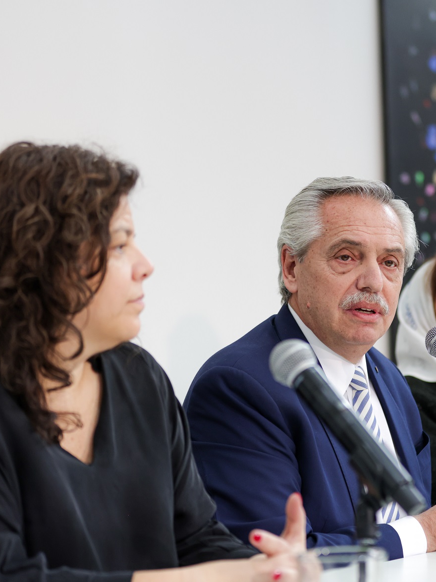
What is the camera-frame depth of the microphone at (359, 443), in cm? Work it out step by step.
Edges: (278, 343), (410, 514)
Real span parallel to the image plane ≈ 19.7 cm
Apparent span = sqrt((410 - 278)^2 + (514 - 343)^2) = 216 px
Focal length ≈ 2180 px
Depth = focal length * real span / apparent span = 2180 * 19.7 / 216 = 198.8 cm
